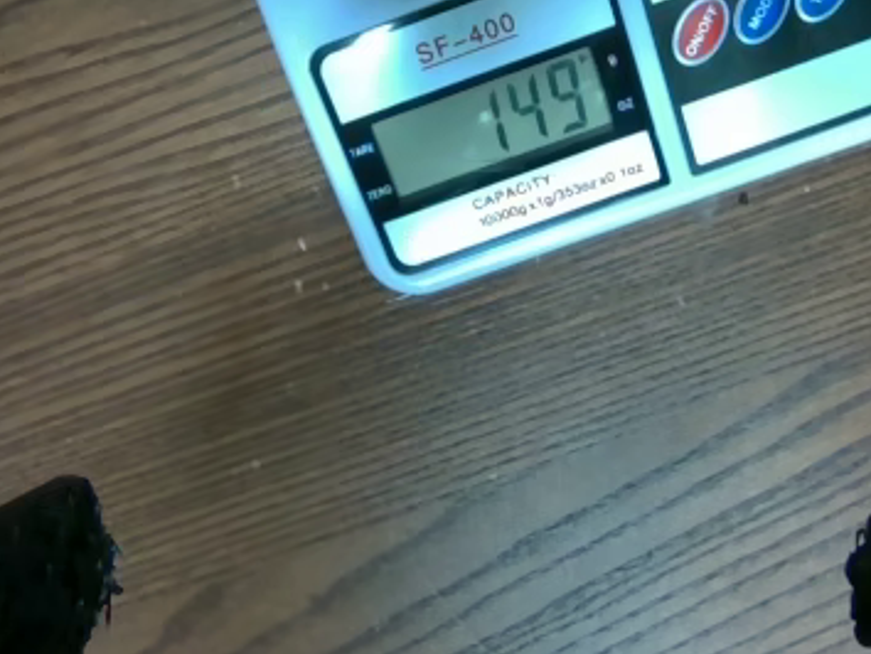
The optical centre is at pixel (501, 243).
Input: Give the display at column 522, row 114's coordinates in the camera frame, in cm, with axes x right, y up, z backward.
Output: (0.5, 2.9, -18.1)
